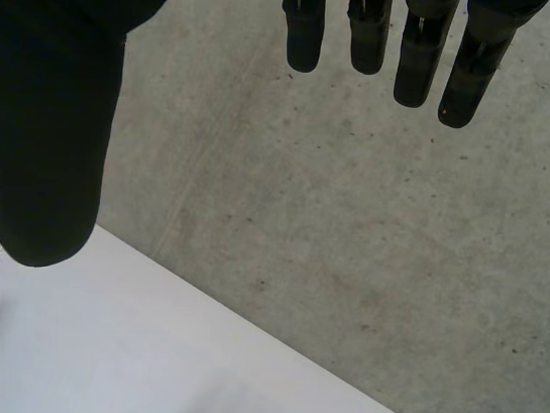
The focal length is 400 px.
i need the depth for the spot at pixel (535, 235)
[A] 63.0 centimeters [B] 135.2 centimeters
A
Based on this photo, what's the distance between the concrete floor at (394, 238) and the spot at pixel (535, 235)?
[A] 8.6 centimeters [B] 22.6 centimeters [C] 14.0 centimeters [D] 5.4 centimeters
B
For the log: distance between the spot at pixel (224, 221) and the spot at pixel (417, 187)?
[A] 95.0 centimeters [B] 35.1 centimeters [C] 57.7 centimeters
B
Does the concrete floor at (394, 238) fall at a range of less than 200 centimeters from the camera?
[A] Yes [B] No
A
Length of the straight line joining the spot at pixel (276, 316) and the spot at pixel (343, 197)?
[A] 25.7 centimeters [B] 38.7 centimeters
A
